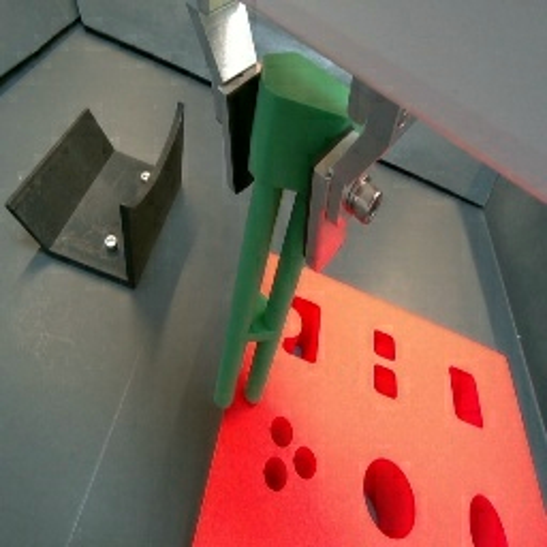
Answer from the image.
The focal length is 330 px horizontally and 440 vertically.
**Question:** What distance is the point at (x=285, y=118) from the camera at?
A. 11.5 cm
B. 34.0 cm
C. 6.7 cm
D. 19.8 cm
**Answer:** A

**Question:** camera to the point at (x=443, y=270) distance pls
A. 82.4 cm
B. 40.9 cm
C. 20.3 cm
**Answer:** B

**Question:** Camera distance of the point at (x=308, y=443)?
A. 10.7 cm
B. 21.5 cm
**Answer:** B

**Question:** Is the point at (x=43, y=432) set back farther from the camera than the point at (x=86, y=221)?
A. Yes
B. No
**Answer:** B

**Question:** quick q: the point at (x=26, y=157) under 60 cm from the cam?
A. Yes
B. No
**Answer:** A

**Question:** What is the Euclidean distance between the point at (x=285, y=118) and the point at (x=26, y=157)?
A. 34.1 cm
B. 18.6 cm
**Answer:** A

